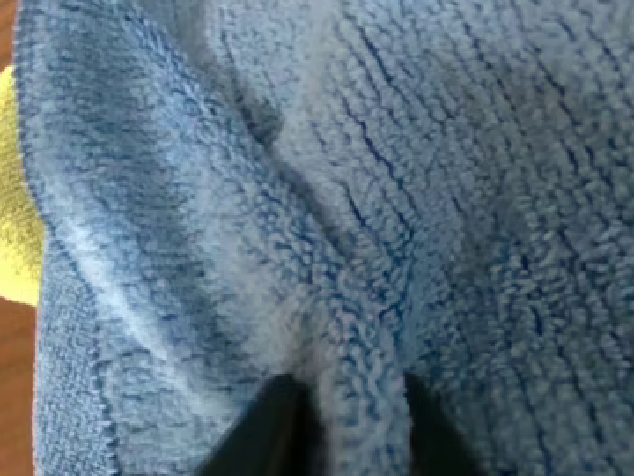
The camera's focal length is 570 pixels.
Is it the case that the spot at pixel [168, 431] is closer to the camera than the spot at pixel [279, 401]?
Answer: No
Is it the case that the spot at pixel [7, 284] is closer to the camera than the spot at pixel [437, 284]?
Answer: No
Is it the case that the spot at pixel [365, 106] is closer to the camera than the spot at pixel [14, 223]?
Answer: Yes
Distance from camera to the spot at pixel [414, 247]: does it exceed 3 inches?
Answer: Yes
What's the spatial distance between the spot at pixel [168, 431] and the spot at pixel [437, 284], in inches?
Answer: Roughly 2 inches.
